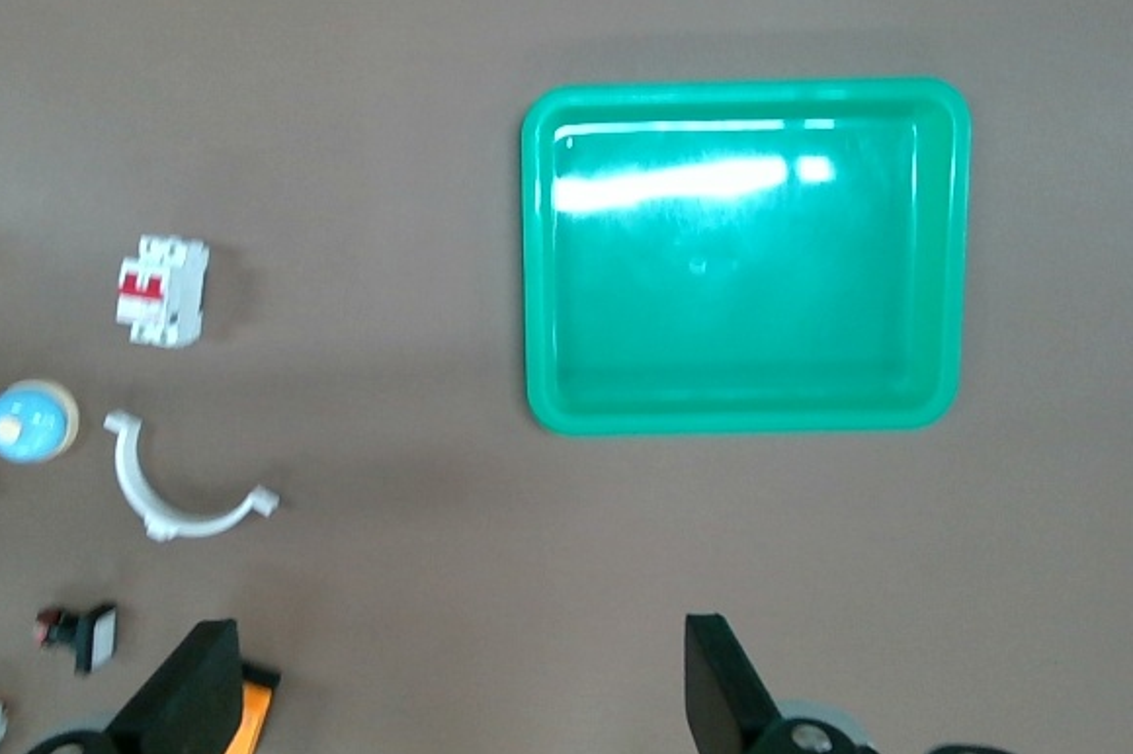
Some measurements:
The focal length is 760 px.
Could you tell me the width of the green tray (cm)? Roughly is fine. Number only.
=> 33
